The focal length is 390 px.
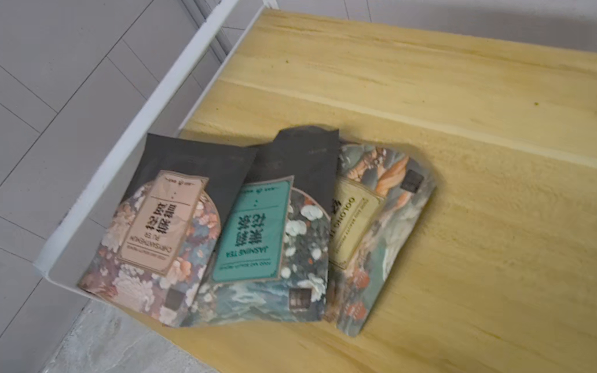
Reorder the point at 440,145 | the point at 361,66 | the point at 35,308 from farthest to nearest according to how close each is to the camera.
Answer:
the point at 35,308 > the point at 361,66 > the point at 440,145

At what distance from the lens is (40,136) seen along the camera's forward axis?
0.650 meters

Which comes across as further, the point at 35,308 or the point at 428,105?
the point at 35,308

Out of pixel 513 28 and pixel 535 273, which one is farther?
pixel 513 28

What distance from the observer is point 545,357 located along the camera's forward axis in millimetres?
119

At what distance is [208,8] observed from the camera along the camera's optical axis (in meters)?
0.778

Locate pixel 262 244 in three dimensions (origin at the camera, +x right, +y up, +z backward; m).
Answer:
(-0.015, -0.025, -0.178)

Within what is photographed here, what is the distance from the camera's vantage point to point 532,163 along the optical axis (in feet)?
0.517

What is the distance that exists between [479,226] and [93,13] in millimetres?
681

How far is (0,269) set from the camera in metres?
0.644

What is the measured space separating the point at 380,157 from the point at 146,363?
0.543 metres

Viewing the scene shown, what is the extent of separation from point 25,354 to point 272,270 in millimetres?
720

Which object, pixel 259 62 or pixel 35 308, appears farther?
pixel 35 308

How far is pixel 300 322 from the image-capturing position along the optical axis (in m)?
0.163

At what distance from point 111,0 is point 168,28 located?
0.097 meters

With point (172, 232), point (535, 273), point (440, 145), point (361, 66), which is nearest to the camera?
point (535, 273)

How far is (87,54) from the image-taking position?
26.55 inches

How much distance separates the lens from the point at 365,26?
24.0 centimetres

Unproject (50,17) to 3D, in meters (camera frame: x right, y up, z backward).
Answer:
(-0.330, 0.209, -0.630)

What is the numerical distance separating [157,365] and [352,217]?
0.518m

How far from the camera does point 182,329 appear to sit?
18.5cm

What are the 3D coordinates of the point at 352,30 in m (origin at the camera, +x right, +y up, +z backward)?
(0.034, 0.084, -0.243)

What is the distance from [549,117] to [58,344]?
2.696ft
